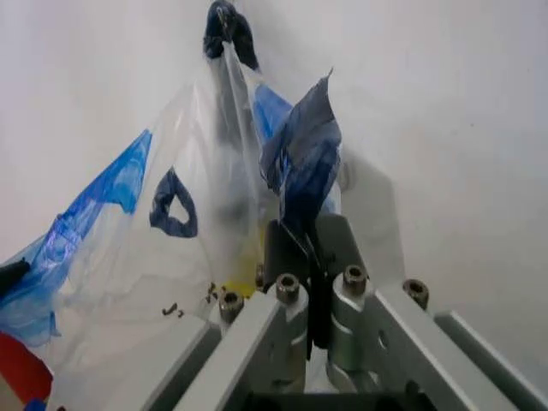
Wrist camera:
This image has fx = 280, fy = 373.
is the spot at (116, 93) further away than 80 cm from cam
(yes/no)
no
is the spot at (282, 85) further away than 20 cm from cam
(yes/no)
yes
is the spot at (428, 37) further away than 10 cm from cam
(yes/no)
yes
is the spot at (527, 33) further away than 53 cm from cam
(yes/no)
no
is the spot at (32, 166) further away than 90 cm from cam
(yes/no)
no
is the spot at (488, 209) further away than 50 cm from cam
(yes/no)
no
